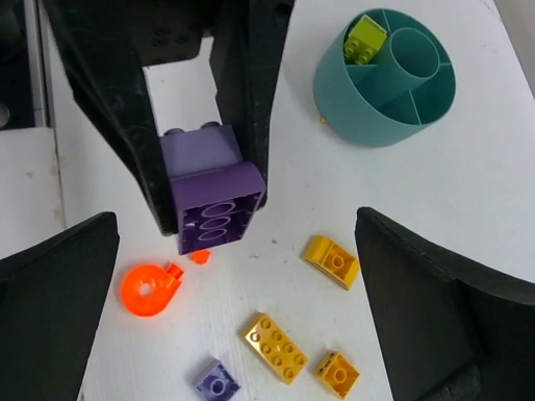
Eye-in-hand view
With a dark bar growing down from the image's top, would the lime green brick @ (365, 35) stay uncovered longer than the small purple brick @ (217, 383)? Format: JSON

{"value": "no"}

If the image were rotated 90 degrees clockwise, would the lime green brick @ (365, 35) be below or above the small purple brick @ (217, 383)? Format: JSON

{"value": "below"}

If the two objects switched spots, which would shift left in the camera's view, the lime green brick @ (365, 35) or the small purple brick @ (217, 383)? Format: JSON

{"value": "the lime green brick"}

